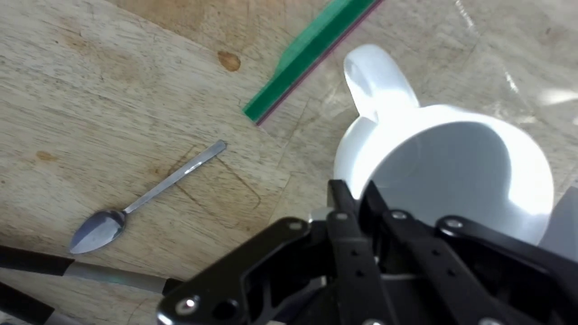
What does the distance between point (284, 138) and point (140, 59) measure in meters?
0.120

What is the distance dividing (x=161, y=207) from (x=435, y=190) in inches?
8.32

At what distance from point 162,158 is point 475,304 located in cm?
23.9

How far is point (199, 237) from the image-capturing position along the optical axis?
285mm

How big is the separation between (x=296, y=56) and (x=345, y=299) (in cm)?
20.3

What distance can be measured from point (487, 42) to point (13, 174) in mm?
377

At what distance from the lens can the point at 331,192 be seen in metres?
0.157

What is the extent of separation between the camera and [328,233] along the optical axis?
0.115 meters

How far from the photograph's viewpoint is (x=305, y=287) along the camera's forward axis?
0.124m

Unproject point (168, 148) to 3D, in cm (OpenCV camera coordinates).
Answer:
(-9.6, -1.3, 26.0)

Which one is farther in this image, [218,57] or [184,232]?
[184,232]

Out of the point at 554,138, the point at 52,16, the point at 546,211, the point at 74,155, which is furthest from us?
the point at 554,138

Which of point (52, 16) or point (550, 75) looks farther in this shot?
point (550, 75)

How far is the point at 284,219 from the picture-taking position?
12.3cm

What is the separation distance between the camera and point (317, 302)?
8.8 centimetres

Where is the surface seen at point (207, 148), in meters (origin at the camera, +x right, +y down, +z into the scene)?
(-0.066, -0.013, 0.262)

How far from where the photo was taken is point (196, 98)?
0.251m

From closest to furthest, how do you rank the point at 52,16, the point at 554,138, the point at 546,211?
the point at 546,211 < the point at 52,16 < the point at 554,138

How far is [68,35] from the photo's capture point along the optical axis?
0.755 feet

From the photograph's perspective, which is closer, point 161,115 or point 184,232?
point 161,115

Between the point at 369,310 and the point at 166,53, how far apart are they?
22.7 cm

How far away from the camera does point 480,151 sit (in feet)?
0.625

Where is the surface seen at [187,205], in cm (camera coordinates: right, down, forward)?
(-8.7, 3.4, 27.5)
